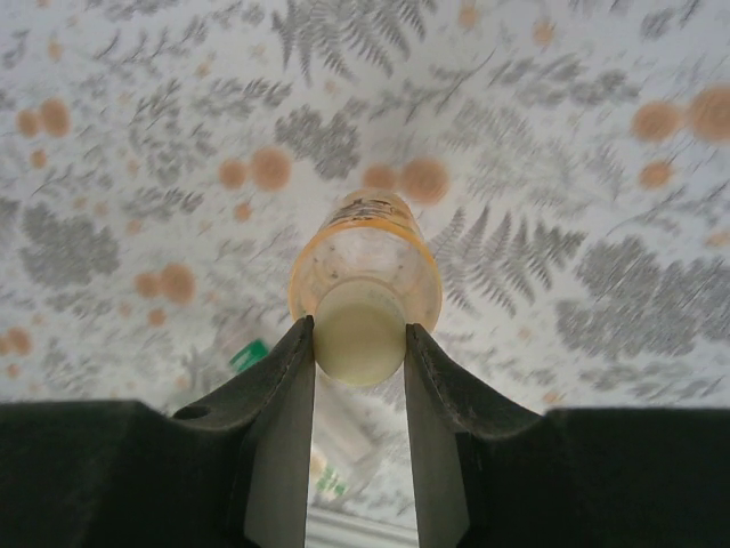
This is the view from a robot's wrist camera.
So how far away from us is the surface at <292, 156> in this picture? Roughly is fine. 415 millimetres.
the depth at the amber-yellow bottle at <365, 257>? Roughly is fine. 167 millimetres.
the depth at the surface at <71, 338>? Roughly is fine. 561 millimetres.
What depth does the camera see the surface at <637, 304> at? Roughly is fine. 363 millimetres.
Need to know the nearer one: the surface at <546, 291> or the surface at <169, 104>. The surface at <546, 291>.
